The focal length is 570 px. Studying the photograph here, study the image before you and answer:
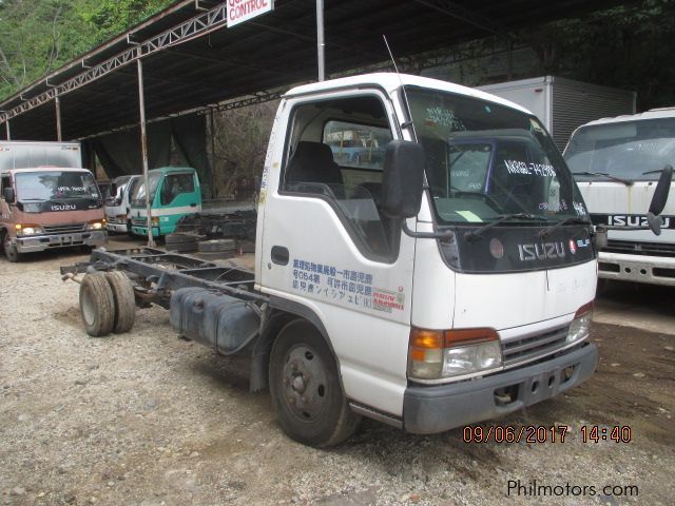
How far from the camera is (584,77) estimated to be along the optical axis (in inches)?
493

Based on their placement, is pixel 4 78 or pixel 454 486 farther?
pixel 4 78

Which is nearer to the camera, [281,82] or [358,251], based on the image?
[358,251]

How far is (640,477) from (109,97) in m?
21.5

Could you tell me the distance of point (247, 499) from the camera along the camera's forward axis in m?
3.14

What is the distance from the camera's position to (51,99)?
19078 millimetres

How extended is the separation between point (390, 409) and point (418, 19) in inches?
383

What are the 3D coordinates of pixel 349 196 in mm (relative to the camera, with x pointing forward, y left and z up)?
(3338, -71, 332)

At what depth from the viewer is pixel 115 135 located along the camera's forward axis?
29.2 m

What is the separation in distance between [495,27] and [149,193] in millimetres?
8634

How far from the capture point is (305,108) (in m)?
3.64

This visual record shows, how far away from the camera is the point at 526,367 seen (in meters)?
3.12

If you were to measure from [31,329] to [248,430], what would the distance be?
4.18 metres

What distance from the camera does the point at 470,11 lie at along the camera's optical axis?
10.5 metres

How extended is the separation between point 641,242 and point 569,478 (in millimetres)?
3665

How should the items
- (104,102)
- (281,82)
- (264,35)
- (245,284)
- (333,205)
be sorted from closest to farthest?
(333,205), (245,284), (264,35), (281,82), (104,102)

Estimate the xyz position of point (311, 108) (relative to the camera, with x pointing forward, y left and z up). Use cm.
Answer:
(364, 17, 93)

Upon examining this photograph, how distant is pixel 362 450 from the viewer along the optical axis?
357 cm

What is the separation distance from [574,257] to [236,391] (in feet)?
9.36

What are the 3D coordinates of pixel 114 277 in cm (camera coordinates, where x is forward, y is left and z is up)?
(621, 244, -27)

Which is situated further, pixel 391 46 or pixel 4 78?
pixel 4 78

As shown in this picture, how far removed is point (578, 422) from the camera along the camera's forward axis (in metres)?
3.93

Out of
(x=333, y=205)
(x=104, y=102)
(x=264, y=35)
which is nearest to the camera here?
(x=333, y=205)
